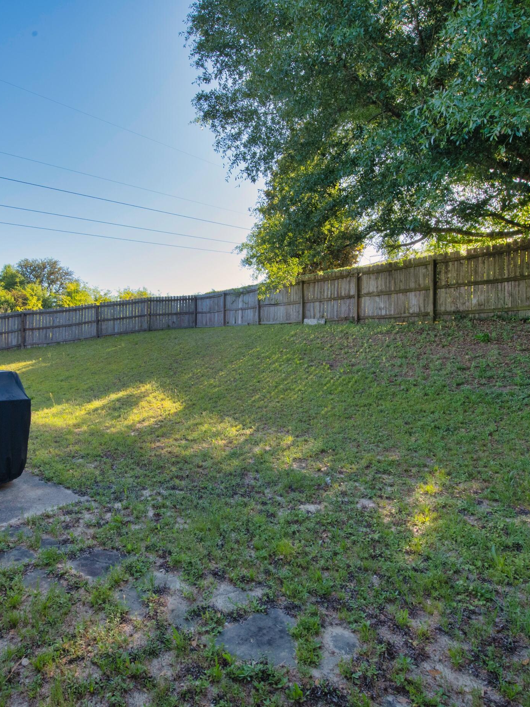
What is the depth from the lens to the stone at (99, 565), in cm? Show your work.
Edge pixels: (69, 564), (123, 556)
Actual size across the view ≈ 36.4 cm
Apparent size = √((123 − 69)² + (564 − 556)²) = 55 px
Focal length ≈ 410 px
Distance = focal length × actual size ÷ apparent size = 410 × 36.4 ÷ 55 = 271.3 cm
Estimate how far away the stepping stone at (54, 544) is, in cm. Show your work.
Edge pixels: (40, 542), (72, 545)
Actual size across the view ≈ 23.6 cm
Apparent size = √((72 − 40)² + (545 − 542)²) = 32 px
Distance = focal length × actual size ÷ apparent size = 410 × 23.6 ÷ 32 = 302.4 cm
